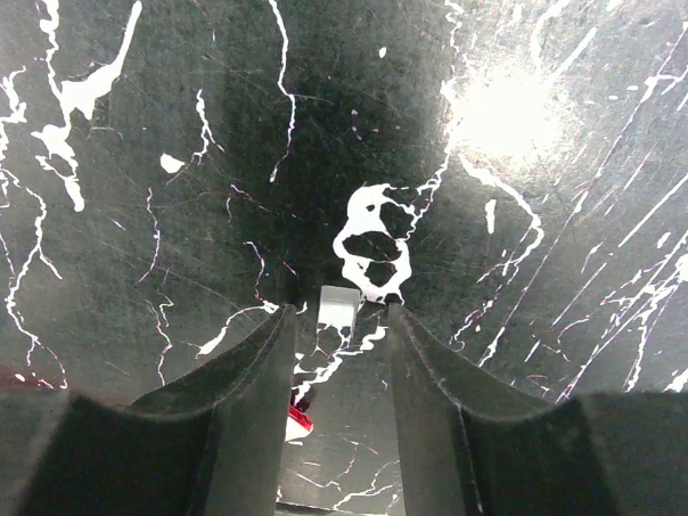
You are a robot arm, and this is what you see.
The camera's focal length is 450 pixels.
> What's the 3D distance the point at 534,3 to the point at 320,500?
About 243mm, straight-line.
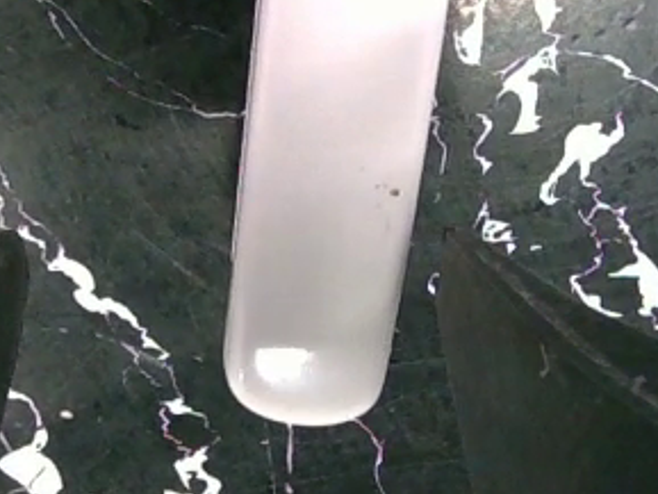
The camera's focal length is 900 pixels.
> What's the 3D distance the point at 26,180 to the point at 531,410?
About 123mm, straight-line.
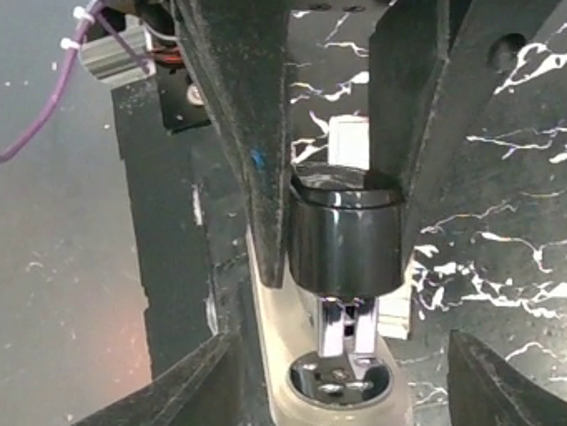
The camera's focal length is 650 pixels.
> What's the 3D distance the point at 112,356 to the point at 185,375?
About 410mm, straight-line.
